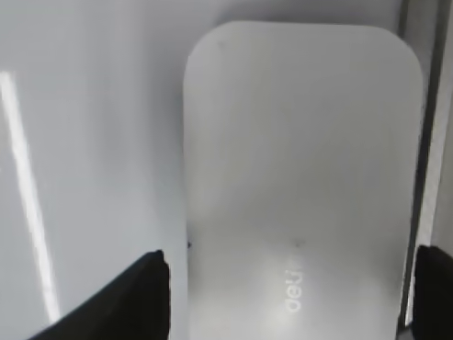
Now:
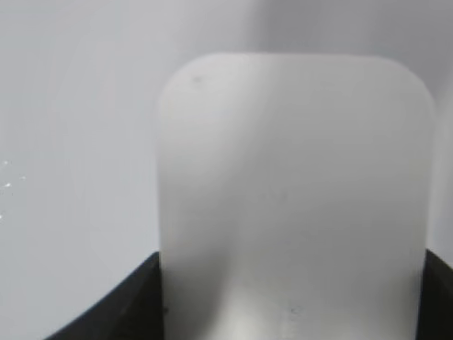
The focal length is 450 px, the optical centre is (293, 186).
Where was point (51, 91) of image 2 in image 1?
out of view
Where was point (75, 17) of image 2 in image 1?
out of view
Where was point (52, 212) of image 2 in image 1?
out of view
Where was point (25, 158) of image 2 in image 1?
out of view
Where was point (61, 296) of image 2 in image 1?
out of view
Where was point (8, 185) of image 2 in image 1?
out of view
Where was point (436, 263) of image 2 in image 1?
on the gripper
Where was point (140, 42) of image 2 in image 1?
out of view
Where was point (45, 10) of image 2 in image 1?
out of view
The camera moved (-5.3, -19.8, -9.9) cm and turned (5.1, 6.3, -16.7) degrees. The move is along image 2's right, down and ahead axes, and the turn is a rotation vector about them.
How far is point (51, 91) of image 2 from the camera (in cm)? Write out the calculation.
In image 1: out of view, so can't triangulate
Depth by eye ≈ 20.1 cm
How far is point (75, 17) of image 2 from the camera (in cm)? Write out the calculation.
In image 1: out of view, so can't triangulate
Depth by eye ≈ 19.4 cm
